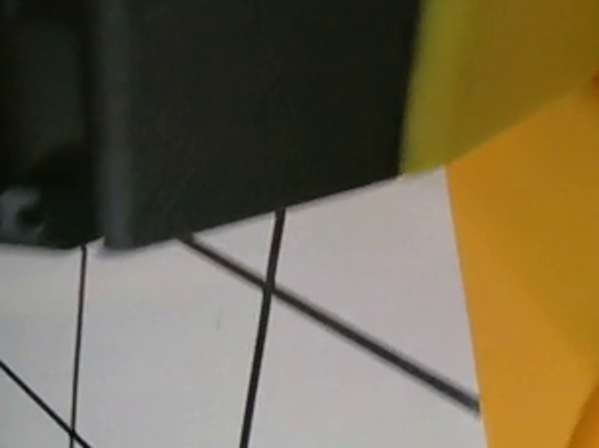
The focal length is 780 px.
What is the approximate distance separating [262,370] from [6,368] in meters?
0.184

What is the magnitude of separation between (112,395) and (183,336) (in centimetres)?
5.5

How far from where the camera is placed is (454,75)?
0.089 m

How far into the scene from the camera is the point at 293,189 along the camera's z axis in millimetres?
91

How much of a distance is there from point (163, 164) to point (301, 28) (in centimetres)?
2.1

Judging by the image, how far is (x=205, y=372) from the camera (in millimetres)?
241

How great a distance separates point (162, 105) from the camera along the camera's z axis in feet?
0.275

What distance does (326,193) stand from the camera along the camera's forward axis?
9.2 centimetres

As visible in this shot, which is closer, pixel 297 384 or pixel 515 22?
pixel 515 22

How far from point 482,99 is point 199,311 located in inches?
6.39

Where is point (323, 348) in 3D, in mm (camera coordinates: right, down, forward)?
(6, 32, 200)

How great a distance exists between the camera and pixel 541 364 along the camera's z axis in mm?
151

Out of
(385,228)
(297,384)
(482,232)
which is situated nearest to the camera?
(482,232)

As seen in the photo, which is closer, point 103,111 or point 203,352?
point 103,111

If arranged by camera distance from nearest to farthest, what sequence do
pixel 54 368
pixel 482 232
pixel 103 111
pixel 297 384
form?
1. pixel 103 111
2. pixel 482 232
3. pixel 297 384
4. pixel 54 368

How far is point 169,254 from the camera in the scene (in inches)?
9.88

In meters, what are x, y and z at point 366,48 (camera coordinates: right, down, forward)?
(0.007, -0.018, 0.085)

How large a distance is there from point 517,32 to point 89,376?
243 mm

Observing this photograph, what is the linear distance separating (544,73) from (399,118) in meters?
0.025

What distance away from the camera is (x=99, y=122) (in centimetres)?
8.6

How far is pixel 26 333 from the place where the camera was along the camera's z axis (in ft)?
1.103

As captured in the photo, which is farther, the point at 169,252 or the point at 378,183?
the point at 169,252

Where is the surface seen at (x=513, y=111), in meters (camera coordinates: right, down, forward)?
(0.027, -0.014, 0.099)
